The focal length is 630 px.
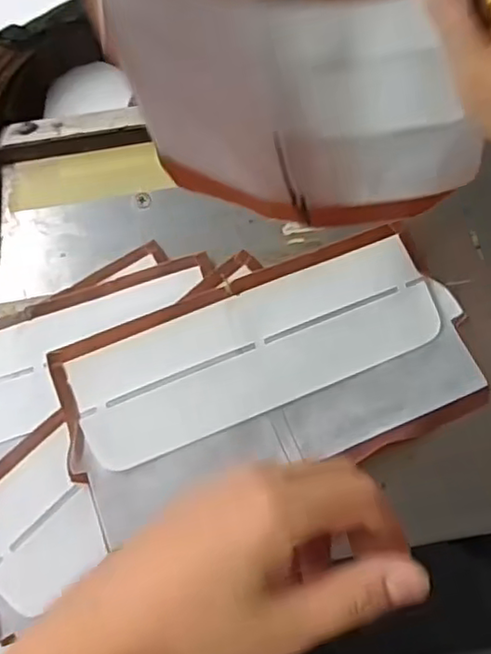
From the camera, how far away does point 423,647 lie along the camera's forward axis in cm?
41.8

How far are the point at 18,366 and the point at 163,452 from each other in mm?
107

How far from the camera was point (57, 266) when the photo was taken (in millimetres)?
409

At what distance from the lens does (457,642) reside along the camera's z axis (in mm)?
415

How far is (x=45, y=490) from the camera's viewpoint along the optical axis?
13.55 inches

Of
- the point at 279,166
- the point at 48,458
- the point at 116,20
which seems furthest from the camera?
the point at 48,458

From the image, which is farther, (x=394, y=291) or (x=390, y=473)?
(x=394, y=291)

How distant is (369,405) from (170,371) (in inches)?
4.53

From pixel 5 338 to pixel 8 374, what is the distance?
0.022 m

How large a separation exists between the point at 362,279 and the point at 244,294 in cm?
7.4

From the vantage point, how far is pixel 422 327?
377 millimetres

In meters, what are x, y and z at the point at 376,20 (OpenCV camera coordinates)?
(0.067, -0.158, 0.312)

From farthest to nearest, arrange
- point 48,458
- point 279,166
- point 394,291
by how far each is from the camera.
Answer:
point 394,291 > point 48,458 > point 279,166

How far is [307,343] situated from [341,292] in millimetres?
40

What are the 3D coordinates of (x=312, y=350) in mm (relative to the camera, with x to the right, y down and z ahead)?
(39, 13, 370)

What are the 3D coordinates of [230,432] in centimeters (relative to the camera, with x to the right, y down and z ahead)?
(-0.9, 5.8, 35.8)

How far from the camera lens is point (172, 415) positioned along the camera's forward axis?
14.10 inches

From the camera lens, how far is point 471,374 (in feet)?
1.202

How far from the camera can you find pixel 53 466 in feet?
1.136

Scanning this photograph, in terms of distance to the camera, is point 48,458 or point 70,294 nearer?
point 48,458

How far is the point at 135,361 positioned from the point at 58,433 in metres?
0.057

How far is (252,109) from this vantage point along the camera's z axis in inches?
11.23

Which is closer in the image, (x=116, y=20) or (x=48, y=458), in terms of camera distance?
(x=116, y=20)
